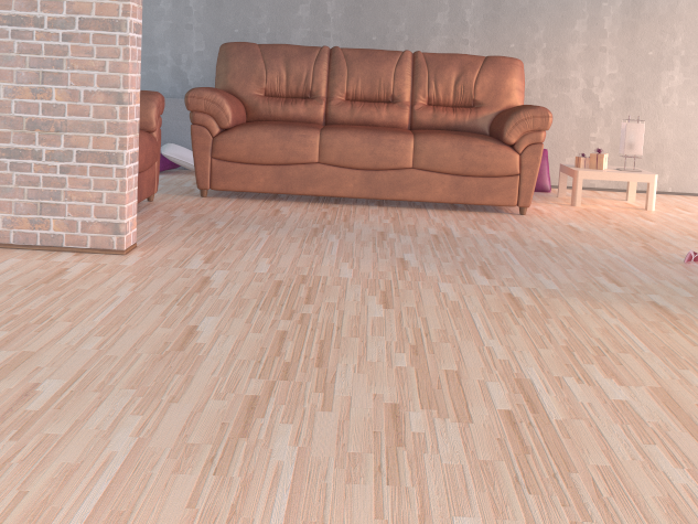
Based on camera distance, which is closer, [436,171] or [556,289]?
[556,289]

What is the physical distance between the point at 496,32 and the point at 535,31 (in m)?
0.29

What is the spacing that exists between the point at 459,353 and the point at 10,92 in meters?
2.18

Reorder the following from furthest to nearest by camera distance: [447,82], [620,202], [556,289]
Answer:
[620,202] > [447,82] > [556,289]

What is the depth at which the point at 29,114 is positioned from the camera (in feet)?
12.7

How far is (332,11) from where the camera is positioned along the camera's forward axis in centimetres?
732

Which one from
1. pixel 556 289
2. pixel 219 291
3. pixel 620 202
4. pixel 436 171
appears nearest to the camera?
pixel 219 291

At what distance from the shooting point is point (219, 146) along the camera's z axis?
5.77m

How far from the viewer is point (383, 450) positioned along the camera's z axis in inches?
80.7

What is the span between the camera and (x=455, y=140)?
227 inches

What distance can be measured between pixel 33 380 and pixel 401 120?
4.26 metres

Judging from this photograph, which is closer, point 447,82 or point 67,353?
point 67,353

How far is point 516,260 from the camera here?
14.2 feet

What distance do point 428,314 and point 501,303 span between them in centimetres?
35

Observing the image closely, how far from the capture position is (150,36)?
24.2 feet

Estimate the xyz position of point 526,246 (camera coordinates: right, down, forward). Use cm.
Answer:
(86, -8, 471)

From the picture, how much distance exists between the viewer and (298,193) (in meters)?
5.83

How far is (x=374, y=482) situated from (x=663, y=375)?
3.76ft

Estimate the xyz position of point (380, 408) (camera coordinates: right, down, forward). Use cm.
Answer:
(7, 34, 231)

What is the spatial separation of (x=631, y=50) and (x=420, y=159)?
2526 mm

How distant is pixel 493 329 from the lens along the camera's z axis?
3097 mm

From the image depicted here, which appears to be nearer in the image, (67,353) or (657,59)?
(67,353)

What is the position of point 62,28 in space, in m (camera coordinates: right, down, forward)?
(-1.13, -0.92, 3.81)
